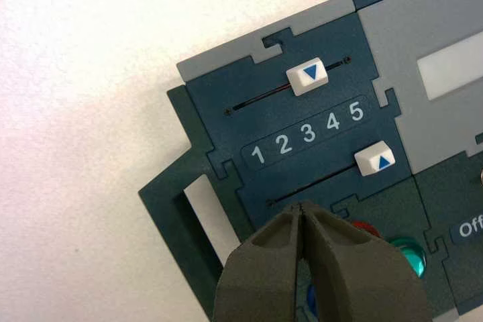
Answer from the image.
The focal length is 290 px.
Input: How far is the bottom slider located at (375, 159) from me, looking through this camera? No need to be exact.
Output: approx. 6 inches
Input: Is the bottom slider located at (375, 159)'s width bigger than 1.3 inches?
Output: nope
